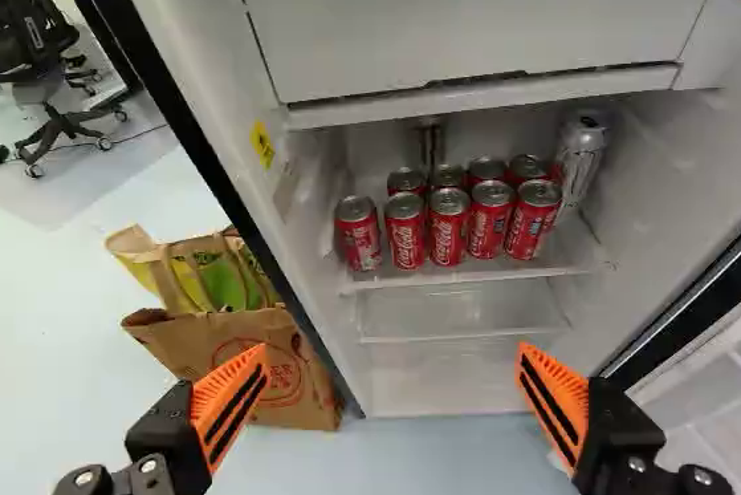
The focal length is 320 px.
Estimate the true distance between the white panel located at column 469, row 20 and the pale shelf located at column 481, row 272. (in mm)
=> approx. 298 mm
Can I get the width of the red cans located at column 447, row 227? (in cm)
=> approx. 5 cm
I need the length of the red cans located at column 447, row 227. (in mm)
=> approx. 110 mm
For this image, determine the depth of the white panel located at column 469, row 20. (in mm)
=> approx. 226 mm
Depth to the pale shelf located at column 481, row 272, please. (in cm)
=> approx. 46 cm
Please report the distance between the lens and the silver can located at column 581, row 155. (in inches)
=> approx. 16 in
